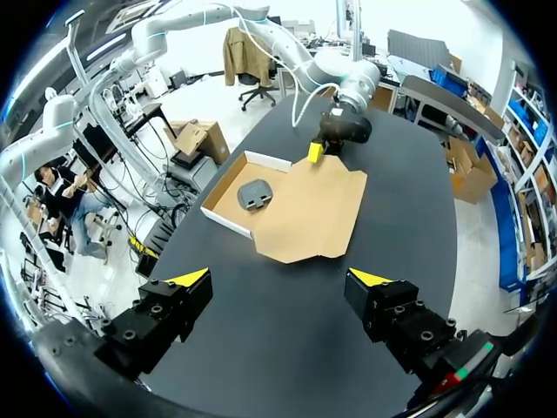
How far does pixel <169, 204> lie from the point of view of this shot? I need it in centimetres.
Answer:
119.7 cm.
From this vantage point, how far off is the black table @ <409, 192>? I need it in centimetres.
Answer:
39.6 cm.
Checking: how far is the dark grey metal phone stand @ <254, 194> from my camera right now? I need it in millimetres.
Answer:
418 mm.
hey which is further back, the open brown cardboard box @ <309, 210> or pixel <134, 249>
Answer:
Pixel <134, 249>.
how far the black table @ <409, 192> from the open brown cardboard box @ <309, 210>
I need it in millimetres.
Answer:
296 mm.
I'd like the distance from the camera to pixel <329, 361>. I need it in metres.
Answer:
0.237 m.
